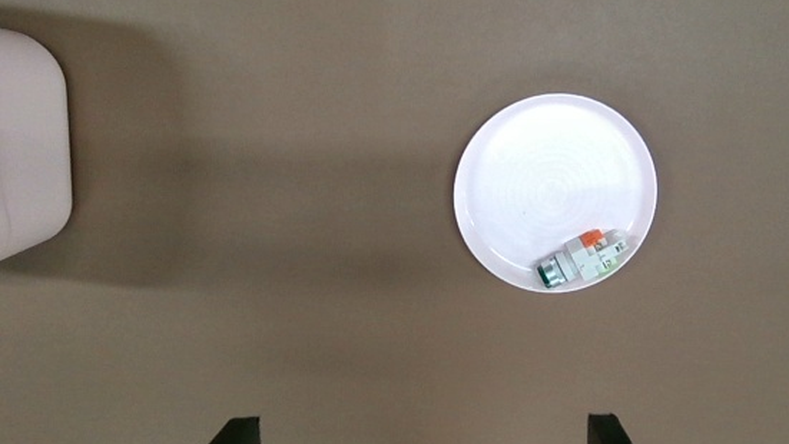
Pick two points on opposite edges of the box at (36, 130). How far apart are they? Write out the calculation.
True size ≈ 18.0 cm
Opposite edges: (36, 42), (36, 244)
Size in the image = 244 − 42 = 202 px
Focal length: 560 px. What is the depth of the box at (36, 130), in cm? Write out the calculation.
Distance = focal length × true size / size in the image = 560 × 18.0 / 202 = 49.9 cm
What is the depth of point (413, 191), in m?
0.53
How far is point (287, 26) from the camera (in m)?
0.50
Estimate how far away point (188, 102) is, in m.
0.52
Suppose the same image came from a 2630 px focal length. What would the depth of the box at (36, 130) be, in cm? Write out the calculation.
Distance = focal length × true size / size in the image = 2630 × 18.0 / 202 = 234.4 cm
